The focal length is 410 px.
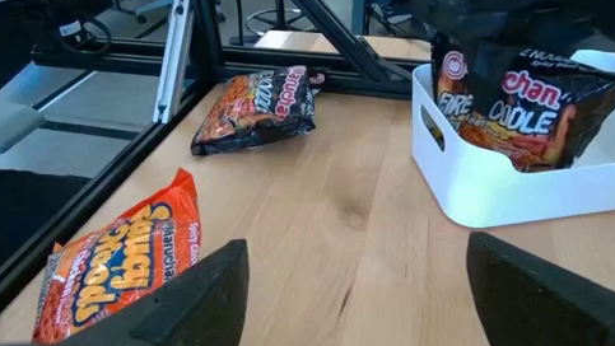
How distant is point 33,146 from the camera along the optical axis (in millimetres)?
1731

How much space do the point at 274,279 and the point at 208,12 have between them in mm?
350

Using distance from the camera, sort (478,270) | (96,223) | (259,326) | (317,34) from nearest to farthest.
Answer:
1. (478,270)
2. (259,326)
3. (96,223)
4. (317,34)

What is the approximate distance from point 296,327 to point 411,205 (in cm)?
14.8

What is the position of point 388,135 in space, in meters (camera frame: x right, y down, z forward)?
(0.086, -0.039, 0.433)

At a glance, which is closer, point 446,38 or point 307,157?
point 446,38

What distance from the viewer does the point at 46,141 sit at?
1761 millimetres

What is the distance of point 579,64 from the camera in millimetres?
272

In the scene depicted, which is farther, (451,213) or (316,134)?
(316,134)

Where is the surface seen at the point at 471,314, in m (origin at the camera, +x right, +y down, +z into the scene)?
(0.108, 0.093, 0.262)

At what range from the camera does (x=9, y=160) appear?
1664mm

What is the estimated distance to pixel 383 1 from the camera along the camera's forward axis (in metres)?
2.324

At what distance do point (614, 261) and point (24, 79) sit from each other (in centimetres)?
267.7

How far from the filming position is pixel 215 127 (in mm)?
425

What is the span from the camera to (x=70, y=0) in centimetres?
56.9

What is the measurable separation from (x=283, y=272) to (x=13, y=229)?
462mm

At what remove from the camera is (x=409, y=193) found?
0.359 m

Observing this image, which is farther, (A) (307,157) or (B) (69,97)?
(B) (69,97)

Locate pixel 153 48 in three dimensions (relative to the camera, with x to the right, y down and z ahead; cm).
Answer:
(-21.7, -17.5, 58.7)

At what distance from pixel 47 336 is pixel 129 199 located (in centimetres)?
17.3

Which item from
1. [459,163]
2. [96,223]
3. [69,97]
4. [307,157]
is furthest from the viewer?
[69,97]

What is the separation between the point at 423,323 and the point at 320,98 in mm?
314

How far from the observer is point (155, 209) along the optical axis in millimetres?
268
